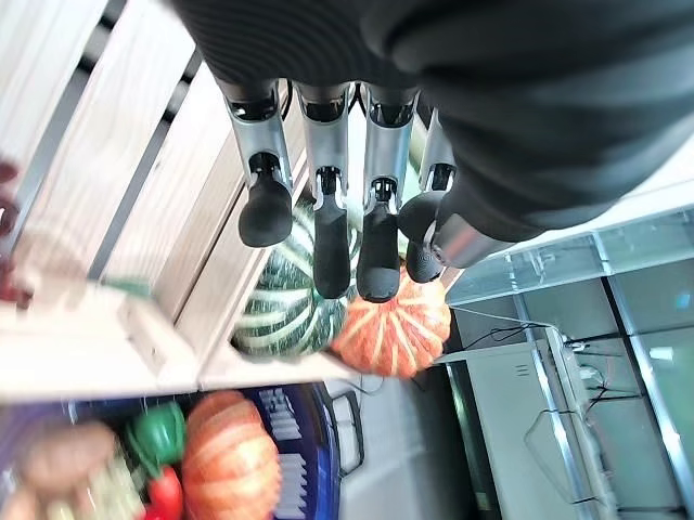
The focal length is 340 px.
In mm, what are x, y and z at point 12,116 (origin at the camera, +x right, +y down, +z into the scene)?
(-268, -128, 258)

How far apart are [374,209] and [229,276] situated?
26.4 centimetres

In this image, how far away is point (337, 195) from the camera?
0.135 m

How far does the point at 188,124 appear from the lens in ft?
1.144

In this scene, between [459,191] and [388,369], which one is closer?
[459,191]

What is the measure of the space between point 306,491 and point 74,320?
1.556ft

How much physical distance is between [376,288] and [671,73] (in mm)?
104

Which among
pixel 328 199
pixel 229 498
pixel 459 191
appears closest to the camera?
pixel 459 191

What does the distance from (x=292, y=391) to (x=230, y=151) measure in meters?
0.433

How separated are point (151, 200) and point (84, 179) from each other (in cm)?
5.9

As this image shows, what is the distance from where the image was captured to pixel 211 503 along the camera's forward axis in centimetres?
49.4

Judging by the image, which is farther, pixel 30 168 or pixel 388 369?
pixel 388 369

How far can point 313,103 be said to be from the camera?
0.377ft

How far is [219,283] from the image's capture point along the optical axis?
36.1cm

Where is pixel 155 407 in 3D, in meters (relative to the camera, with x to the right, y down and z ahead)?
(-0.296, 0.189, 0.501)

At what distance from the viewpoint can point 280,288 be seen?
1.253 ft

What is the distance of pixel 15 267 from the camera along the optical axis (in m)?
0.296

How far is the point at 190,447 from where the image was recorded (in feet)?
1.696

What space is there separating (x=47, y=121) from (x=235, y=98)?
28.8 centimetres

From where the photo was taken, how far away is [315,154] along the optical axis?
0.132m

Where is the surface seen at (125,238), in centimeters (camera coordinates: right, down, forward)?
(-24.3, -4.4, 35.6)

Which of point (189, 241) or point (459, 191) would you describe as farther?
point (189, 241)

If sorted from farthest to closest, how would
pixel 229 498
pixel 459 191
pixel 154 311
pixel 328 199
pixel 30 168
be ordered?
pixel 229 498 → pixel 154 311 → pixel 30 168 → pixel 328 199 → pixel 459 191
